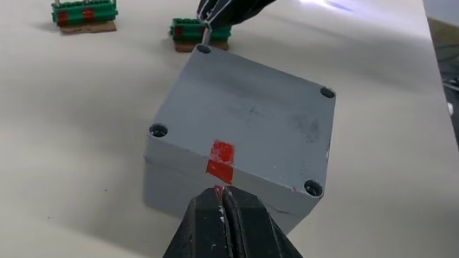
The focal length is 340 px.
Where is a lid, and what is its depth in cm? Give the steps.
Location: (243, 129)
Edges: (167, 97), (327, 157)
Size in the image = √((327 - 167)² + (157 - 97)²) = 171 px
Physical size ≈ 7.8 cm
Distance from the camera = focal length · physical size / size in the image = 340 · 7.8 / 171 = 15.5 cm
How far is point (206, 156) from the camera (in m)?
0.140
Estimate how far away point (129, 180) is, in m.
0.190
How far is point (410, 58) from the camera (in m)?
0.330
